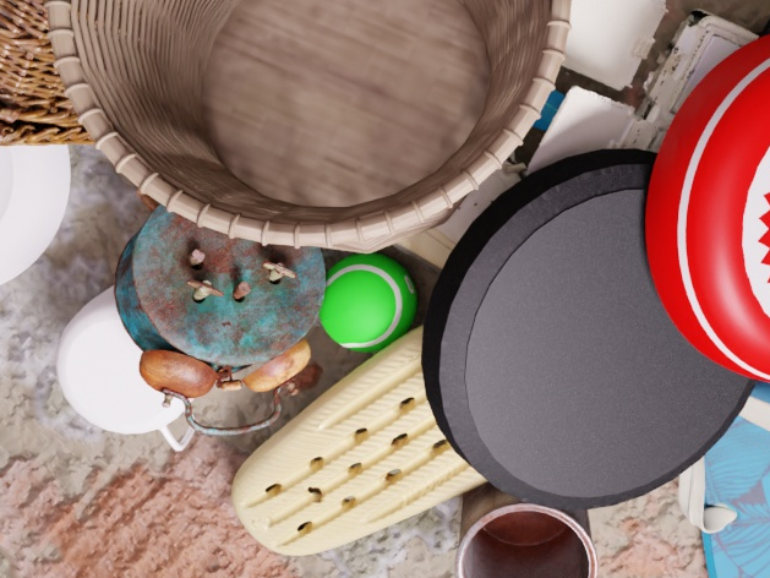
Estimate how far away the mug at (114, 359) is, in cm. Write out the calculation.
Edge pixels: (87, 303), (179, 452)
Actual size ≈ 11.7 cm
Apparent size = √((179 - 87)² + (452 - 303)²) = 175 px
Focal length ≈ 1120 px
Depth = focal length · actual size / apparent size = 1120 · 11.7 / 175 = 74.9 cm
